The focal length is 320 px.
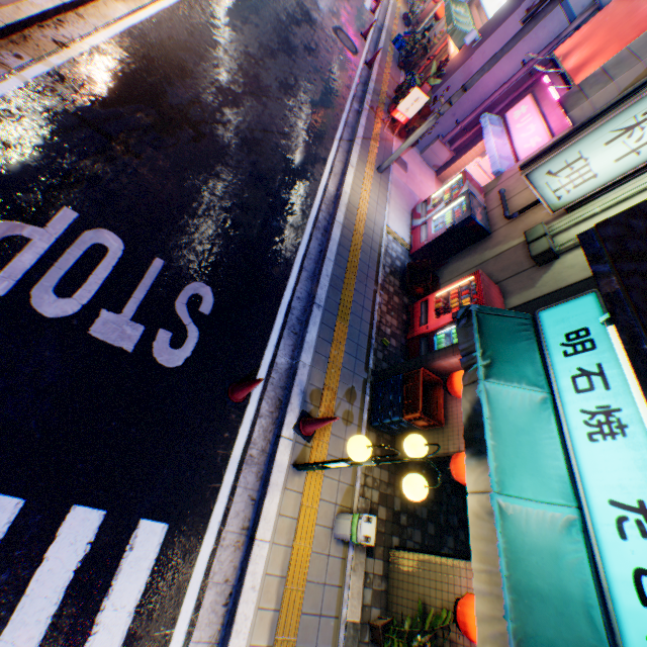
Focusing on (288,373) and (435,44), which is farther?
(435,44)

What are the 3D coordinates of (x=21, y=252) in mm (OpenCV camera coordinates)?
(-3826, -904, 4102)

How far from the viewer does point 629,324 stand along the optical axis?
9.36ft

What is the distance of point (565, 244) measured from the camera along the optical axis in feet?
22.7

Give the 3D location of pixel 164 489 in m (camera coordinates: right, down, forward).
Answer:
(-2.01, 2.10, 4.09)

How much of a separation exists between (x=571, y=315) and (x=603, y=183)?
4310 millimetres

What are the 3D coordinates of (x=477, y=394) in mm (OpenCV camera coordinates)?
(1905, 881, 3998)

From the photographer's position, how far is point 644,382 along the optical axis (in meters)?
2.58

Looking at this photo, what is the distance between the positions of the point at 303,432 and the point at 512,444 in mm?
2992

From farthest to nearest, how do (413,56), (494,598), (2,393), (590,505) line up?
(413,56) > (2,393) > (590,505) > (494,598)

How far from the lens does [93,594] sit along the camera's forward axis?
338 cm

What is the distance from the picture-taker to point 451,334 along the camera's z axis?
7.22m

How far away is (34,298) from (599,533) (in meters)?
6.69

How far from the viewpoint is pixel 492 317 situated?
474cm

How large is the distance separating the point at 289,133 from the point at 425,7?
20.6 metres

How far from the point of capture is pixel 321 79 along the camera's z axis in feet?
37.2

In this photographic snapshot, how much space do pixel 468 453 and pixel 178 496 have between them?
144 inches

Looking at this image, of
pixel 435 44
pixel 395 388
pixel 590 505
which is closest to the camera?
pixel 590 505

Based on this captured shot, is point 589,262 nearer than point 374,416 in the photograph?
Yes

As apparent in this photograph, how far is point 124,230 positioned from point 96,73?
326 centimetres

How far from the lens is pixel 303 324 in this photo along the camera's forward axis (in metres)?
6.54

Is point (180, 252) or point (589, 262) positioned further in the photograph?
point (180, 252)

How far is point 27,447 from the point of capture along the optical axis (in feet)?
11.4
